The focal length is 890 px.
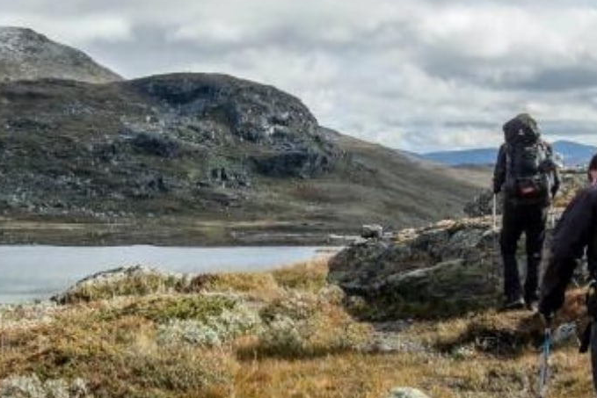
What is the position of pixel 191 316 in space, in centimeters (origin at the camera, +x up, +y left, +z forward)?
(-250, 226, 1846)

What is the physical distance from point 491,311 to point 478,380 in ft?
19.5

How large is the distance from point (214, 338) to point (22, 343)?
11.8ft

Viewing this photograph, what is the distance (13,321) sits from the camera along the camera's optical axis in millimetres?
22457

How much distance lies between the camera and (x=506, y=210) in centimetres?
1859

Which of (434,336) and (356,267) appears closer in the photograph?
(434,336)

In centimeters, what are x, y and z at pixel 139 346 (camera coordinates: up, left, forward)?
(-255, 274, 1501)

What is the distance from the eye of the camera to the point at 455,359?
15880 mm

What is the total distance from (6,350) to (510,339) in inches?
372

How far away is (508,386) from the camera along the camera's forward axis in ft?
44.8

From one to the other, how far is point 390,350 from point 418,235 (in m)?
9.71

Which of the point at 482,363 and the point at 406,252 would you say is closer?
the point at 482,363

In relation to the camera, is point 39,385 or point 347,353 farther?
point 347,353

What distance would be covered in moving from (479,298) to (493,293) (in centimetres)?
37

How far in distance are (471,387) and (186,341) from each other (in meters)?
5.56

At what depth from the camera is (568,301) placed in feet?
60.0

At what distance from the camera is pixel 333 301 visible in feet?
76.9

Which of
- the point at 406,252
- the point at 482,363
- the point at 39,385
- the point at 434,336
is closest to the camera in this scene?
the point at 39,385

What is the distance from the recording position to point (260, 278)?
2755 centimetres

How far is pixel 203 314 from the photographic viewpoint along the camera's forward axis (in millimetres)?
18704

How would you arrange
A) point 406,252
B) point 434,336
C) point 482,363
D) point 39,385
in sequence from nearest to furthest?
point 39,385 → point 482,363 → point 434,336 → point 406,252

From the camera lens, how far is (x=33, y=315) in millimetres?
23295

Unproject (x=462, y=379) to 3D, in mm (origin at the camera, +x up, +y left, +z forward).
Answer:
(-2961, -2677, 14289)
